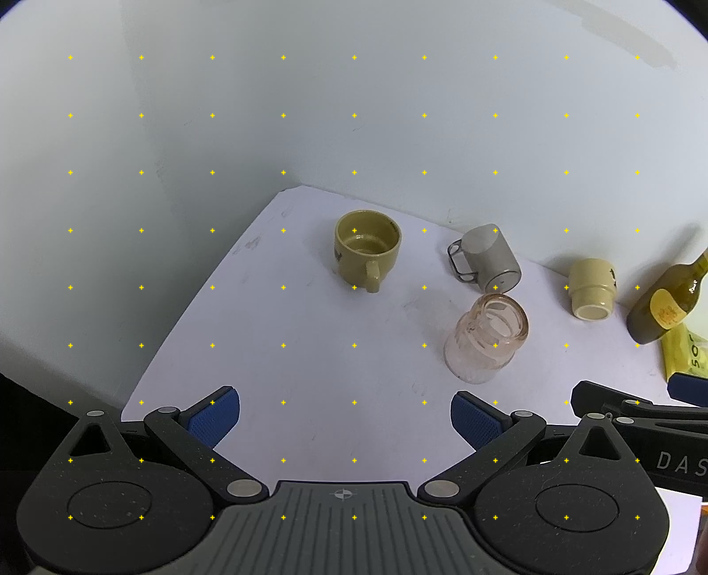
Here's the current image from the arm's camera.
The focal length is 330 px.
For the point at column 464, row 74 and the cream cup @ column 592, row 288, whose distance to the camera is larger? the cream cup @ column 592, row 288
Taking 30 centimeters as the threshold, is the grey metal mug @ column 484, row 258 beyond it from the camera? yes
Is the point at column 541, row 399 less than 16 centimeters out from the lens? no
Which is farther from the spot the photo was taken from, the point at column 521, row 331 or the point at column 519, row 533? the point at column 521, row 331
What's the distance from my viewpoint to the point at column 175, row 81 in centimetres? about 46.2 centimeters
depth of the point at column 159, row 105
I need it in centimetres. about 51.9 centimeters
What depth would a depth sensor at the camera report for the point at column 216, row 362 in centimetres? about 39.4 centimeters
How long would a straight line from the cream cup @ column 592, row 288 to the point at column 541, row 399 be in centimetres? about 19.6 centimeters
